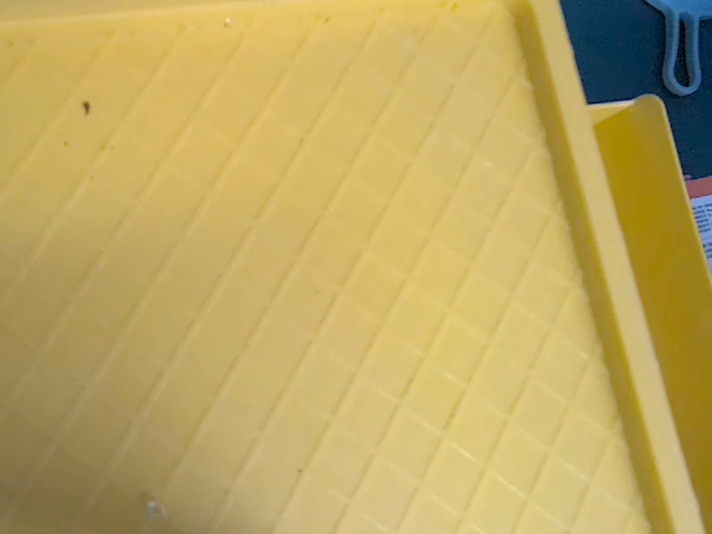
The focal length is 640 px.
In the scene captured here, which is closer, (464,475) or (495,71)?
(464,475)

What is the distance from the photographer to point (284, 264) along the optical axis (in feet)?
0.392

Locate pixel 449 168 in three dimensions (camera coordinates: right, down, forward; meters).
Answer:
(0.016, -0.018, 0.140)

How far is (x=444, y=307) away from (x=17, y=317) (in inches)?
3.15

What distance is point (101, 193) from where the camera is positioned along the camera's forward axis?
10.5 cm

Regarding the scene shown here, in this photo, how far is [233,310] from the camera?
11.3 centimetres

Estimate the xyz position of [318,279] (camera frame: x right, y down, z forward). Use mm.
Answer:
(-8, 2, 122)

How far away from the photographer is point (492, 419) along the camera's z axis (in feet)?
0.439

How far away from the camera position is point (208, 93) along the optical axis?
11.8 centimetres

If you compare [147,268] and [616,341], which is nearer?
[147,268]

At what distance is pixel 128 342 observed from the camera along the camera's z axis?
0.337 ft

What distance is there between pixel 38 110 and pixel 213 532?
75 mm

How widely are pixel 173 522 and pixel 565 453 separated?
0.077 m

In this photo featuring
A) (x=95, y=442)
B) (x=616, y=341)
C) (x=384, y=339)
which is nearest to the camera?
(x=95, y=442)

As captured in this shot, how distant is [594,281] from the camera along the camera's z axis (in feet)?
0.488

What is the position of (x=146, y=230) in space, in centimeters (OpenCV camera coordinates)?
(-3.7, -0.6, 10.8)

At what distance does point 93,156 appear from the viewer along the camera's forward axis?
106 mm

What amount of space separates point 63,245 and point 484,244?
0.270ft

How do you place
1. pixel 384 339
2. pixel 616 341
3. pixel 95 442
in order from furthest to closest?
pixel 616 341 > pixel 384 339 > pixel 95 442

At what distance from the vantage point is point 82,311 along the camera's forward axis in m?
0.100

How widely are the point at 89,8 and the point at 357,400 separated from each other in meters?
0.082

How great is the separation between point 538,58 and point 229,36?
6.6 centimetres
